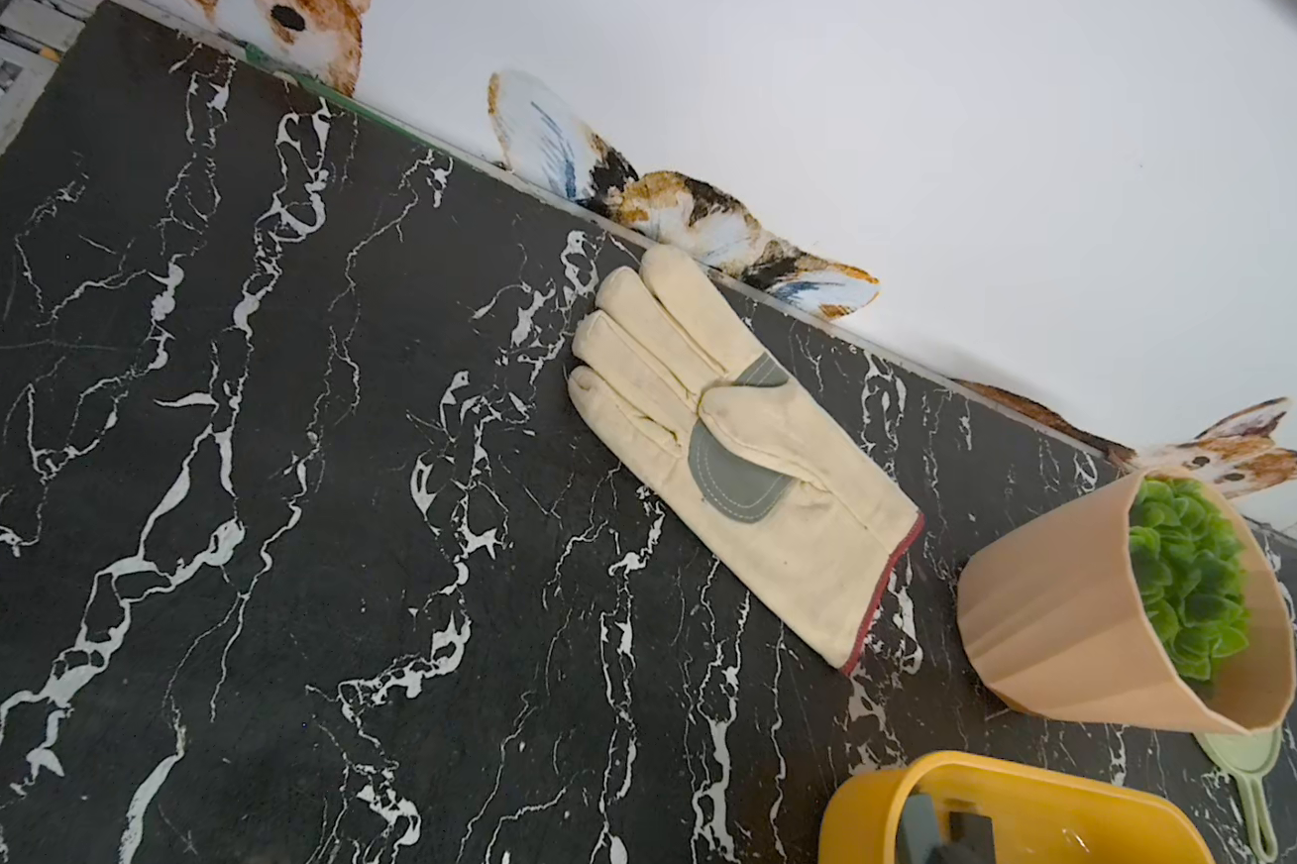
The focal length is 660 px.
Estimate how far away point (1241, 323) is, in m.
0.459
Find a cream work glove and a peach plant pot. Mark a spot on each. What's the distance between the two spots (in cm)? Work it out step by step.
Cream work glove: at (685, 395), depth ≈ 39.6 cm
Peach plant pot: at (1068, 656), depth ≈ 36.4 cm
Difference in the image plane ≈ 25.0 cm
Depth difference = 39.6 - 36.4 = 3.2 cm
Straight-line distance = √(difference in the image plane² + depth difference²) = √(25.0² + 3.2²) = 25.2 cm
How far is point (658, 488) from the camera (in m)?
0.371
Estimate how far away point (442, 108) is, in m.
0.404
